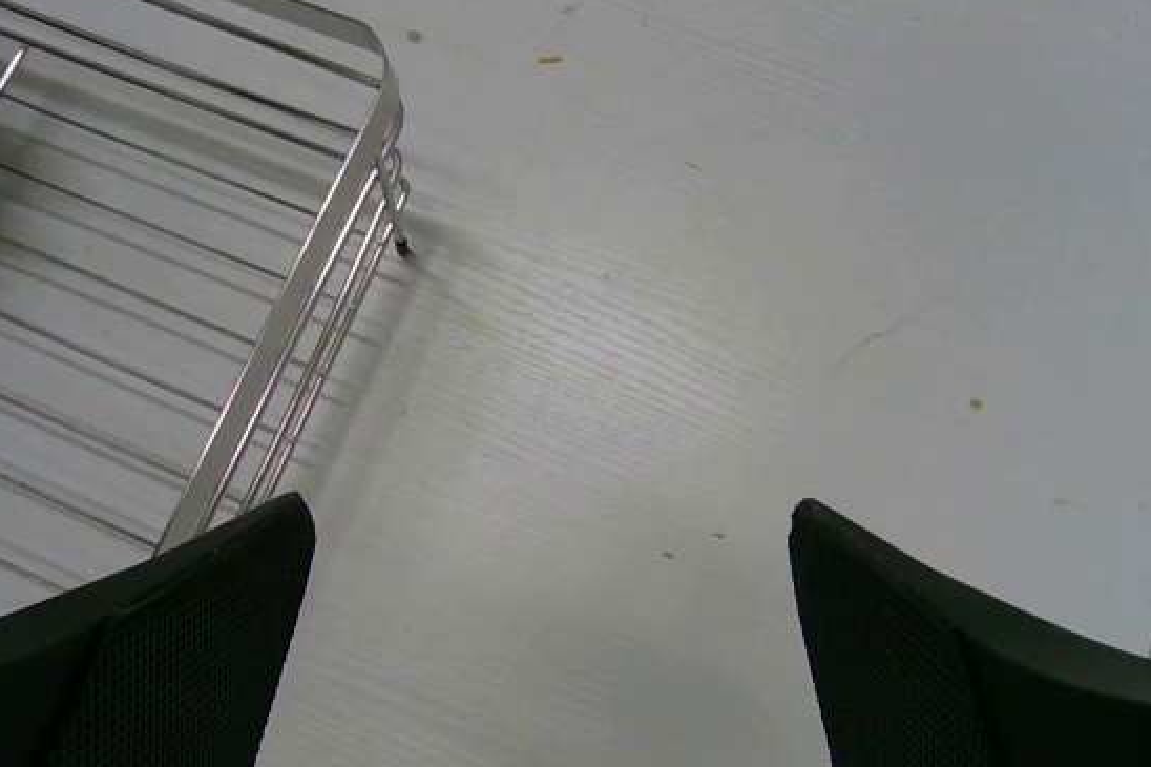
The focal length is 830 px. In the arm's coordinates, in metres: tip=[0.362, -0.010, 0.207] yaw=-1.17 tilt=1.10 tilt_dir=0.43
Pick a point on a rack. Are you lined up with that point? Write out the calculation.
Rack: pixel (152, 240)
Spot straight below the gripper: (591, 565)
Error right in the image ≈ -0.205 m
Error up in the image ≈ 0.145 m
Image right, in the arm's axes = (cos(yaw), sin(yaw)) = (cos(-1.17), sin(-1.17)) = (0.390, -0.921)
Image up, in the arm's axes = (-sin(yaw), cos(yaw)) = (0.921, 0.390)
Move = error right * image right + error up * image up = -0.205 * (0.390, -0.921) + 0.145 * (0.921, 0.390) = (0.054, 0.245) m
New position = tip + move = (0.362, -0.010) + (0.054, 0.245) = (0.416, 0.235) m
Distance to move = sqrt(0.054^2 + 0.245^2) = 0.251 m
Lined up (within 0.02 m)? 0.251 >= 0.02, so no
